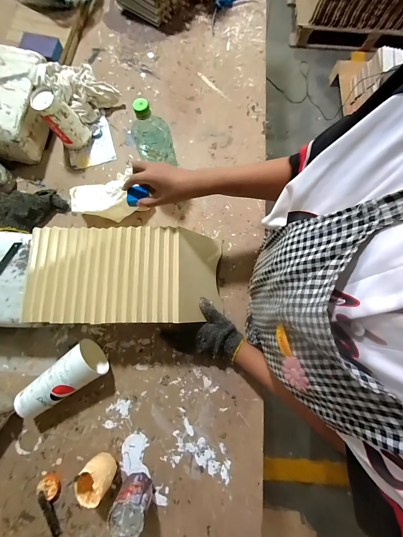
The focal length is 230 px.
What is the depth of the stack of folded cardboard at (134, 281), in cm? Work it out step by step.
Edge pixels: (26, 275), (216, 275)
Physical size: about 41.6 cm
Size in pixels = 216 - 26 = 190 px
Distance = focal length * physical size / size in pixels = 230 * 41.6 / 190 = 50.4 cm
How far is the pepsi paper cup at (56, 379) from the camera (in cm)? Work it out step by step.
Edge pixels: (21, 418), (102, 349)
Physical size: about 21.9 cm
Size in pixels = sqrt((102 - 21)^2 + (418 - 349)^2) = 106 px
Distance = focal length * physical size / size in pixels = 230 * 21.9 / 106 = 47.5 cm
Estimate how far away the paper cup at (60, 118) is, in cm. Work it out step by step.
Edge pixels: (36, 89), (85, 146)
Physical size: about 18.8 cm
Size in pixels = sqrt((85 - 36)^2 + (146 - 89)^2) = 75 px
Distance = focal length * physical size / size in pixels = 230 * 18.8 / 75 = 57.7 cm
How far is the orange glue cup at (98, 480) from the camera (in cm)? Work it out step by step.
Edge pixels: (111, 455), (78, 504)
Physical size: about 11.4 cm
Size in pixels = sqrt((111 - 78)^2 + (504 - 455)^2) = 59 px
Distance = focal length * physical size / size in pixels = 230 * 11.4 / 59 = 44.4 cm
